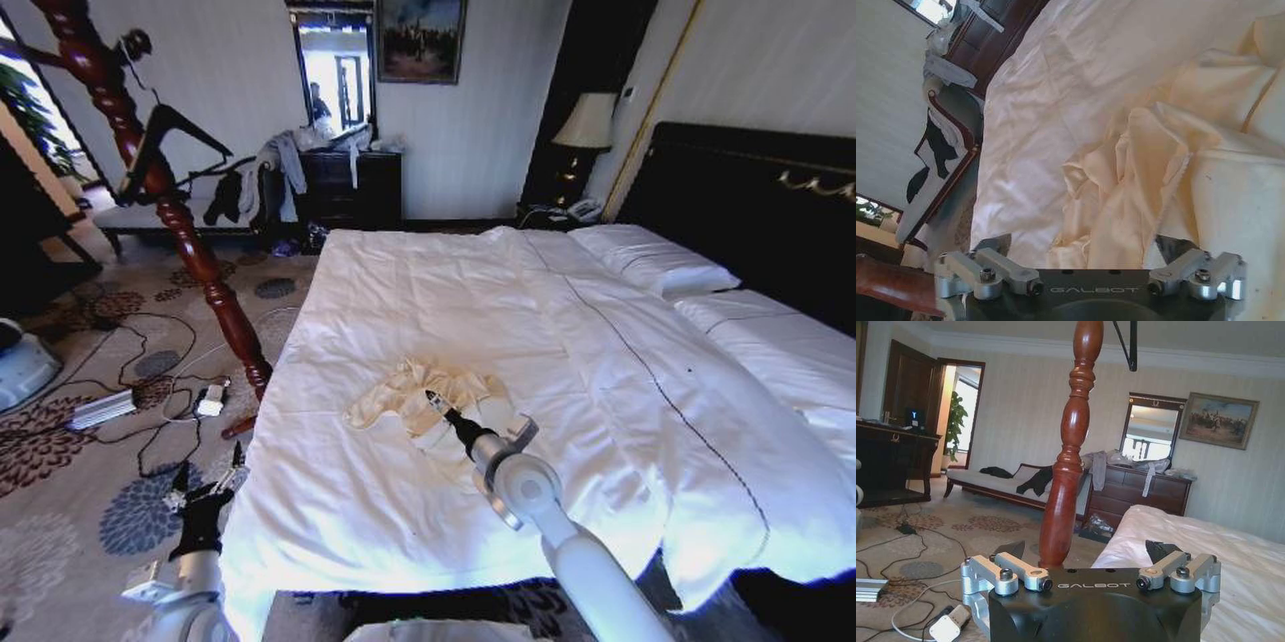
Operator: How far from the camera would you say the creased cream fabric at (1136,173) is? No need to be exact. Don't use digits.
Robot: two hundred seventy-seven millimetres
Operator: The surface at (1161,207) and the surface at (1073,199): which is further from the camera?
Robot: the surface at (1073,199)
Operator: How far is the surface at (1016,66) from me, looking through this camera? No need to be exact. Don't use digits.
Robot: one thousand four hundred twenty-seven millimetres
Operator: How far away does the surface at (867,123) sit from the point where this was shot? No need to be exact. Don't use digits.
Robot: three thousand five hundred seventy-seven millimetres
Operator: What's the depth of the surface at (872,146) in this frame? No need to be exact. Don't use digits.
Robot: three thousand seven hundred twenty-five millimetres
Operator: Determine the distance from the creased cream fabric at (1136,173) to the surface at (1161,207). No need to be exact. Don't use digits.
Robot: forty millimetres
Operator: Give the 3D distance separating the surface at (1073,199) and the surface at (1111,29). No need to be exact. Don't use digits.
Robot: four hundred fifty-two millimetres
